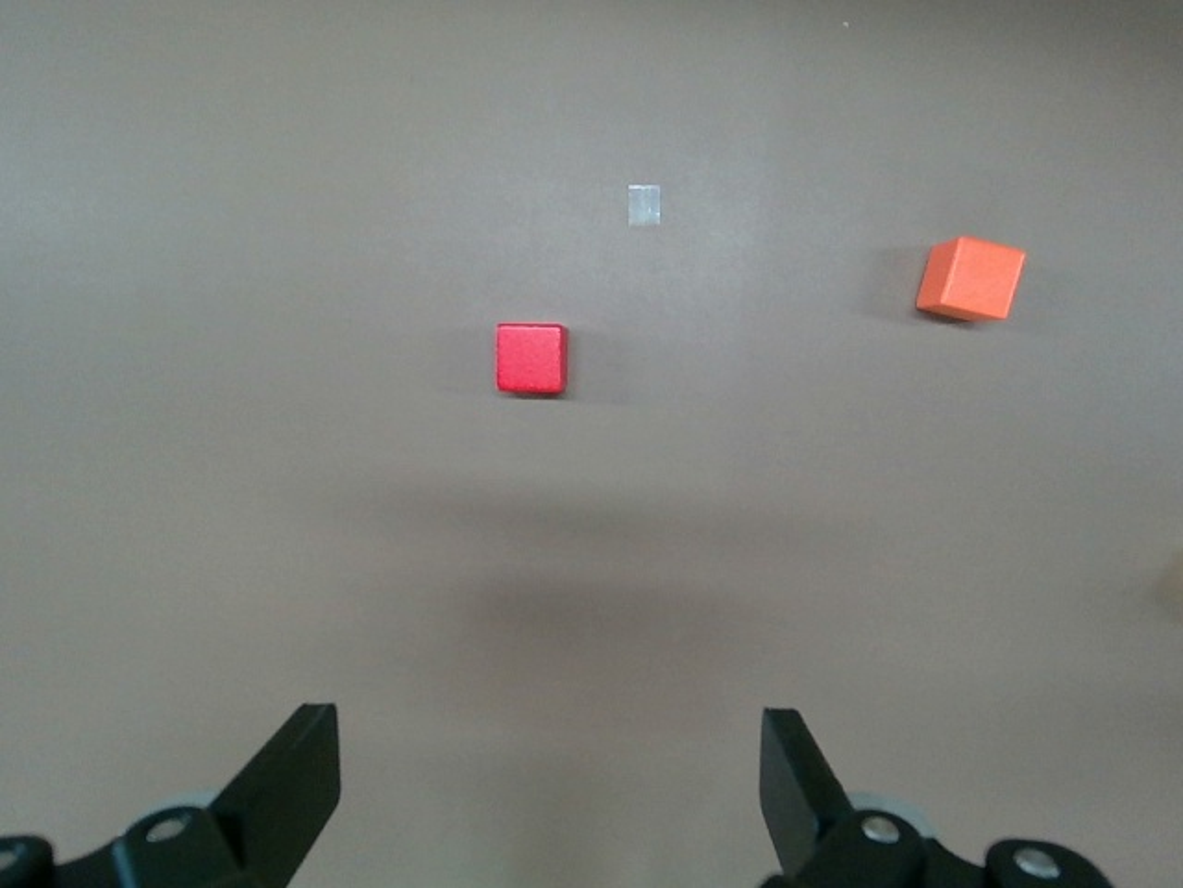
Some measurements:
- To put the orange cube at (971, 276) where the red block at (531, 350) is, should it go right or left in the photo?
= left
- Hey, can you tell me if the orange cube at (971, 276) is wider than 4 centimetres? True or false?
= true
- In terms of width, is the red block at (531, 350) larger than 10 centimetres? True or false?
= false
